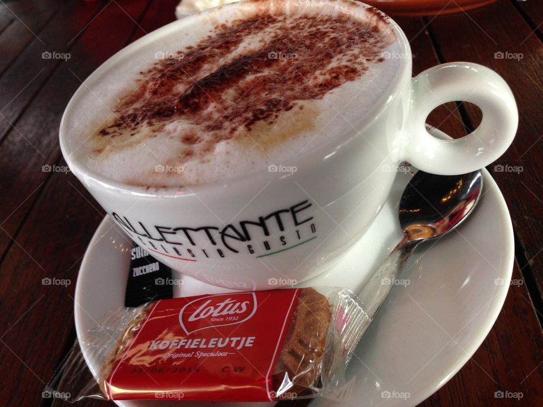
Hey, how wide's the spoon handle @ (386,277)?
7 mm
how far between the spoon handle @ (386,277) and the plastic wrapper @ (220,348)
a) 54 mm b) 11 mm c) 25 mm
a
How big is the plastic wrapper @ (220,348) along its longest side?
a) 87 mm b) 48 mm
a
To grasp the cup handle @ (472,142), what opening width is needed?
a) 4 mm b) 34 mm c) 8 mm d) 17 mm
b
